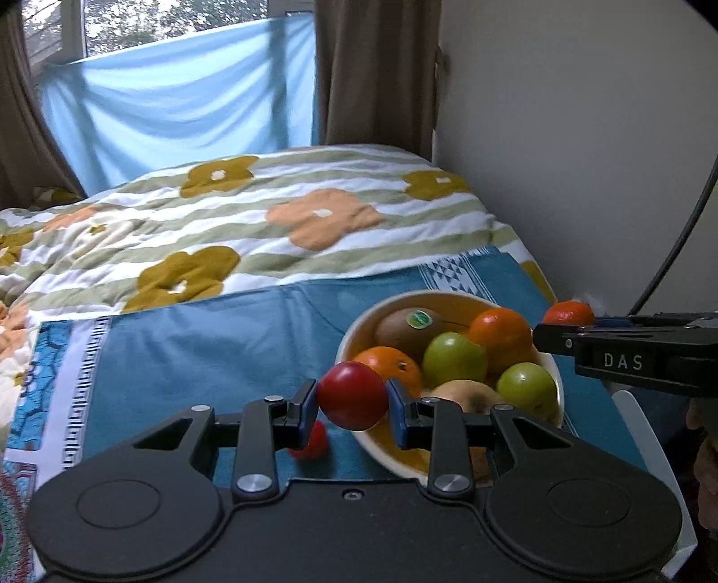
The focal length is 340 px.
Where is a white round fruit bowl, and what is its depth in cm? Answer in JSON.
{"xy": [457, 306], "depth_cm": 32.8}
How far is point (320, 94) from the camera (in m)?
1.199
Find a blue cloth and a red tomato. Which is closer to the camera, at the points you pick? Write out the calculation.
Blue cloth: pixel (223, 92), depth ≈ 113.9 cm
Red tomato: pixel (352, 397), depth ≈ 13.3 cm
Comparison: 13.3 < 113.9
Closer to the camera: red tomato
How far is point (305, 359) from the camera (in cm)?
30.7
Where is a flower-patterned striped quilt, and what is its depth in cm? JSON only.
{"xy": [193, 231], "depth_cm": 78.3}
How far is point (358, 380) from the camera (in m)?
0.135
